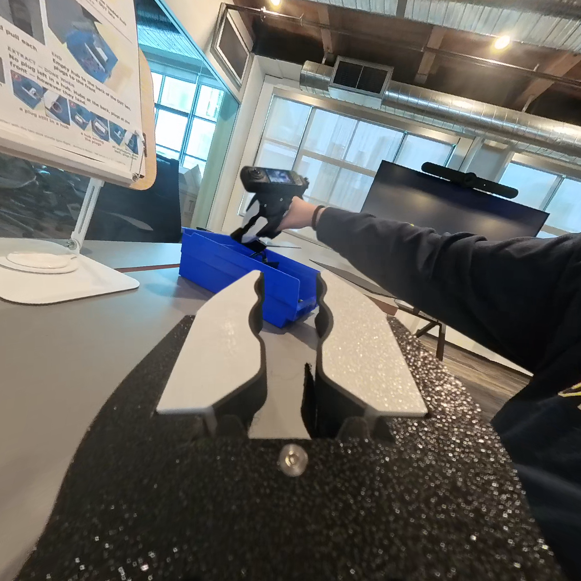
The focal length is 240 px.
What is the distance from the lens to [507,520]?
4.5 centimetres

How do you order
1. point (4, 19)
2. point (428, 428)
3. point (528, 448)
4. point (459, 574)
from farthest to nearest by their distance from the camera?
point (4, 19)
point (528, 448)
point (428, 428)
point (459, 574)

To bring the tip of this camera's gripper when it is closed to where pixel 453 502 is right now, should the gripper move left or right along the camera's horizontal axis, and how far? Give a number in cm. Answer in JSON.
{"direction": "right", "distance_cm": 2.9}

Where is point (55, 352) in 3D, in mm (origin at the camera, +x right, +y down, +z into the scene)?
(-217, 57, 226)

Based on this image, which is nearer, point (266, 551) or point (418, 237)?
point (266, 551)

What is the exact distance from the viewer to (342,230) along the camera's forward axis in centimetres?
50.4

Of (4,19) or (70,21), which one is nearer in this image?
(4,19)

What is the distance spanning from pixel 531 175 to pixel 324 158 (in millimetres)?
2932

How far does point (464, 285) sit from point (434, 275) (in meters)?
0.05

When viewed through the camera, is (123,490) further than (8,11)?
No

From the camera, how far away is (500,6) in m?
1.65

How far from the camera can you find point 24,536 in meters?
0.12

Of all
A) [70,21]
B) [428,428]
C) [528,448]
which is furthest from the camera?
[70,21]

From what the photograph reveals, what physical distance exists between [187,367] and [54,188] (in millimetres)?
3814

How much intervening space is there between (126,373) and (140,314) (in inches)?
4.88

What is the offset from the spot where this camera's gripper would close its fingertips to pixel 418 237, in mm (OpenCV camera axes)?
(242, -91, 318)

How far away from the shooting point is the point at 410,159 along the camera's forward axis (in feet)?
12.35

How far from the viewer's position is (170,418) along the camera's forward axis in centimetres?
6.1

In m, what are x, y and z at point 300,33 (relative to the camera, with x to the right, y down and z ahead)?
(0.128, -3.460, 3.277)

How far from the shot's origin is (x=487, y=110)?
2770mm

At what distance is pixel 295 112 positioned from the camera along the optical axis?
13.272 ft

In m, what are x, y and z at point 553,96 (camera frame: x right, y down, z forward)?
(2.910, -2.142, 2.699)

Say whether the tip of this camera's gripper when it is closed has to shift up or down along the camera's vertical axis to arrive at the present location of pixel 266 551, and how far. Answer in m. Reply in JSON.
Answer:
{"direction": "down", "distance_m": 0.051}

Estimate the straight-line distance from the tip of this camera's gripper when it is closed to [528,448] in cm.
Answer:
28.9

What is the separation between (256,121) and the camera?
412.5 centimetres

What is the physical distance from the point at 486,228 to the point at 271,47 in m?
3.79

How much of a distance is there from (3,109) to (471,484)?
1.528 feet
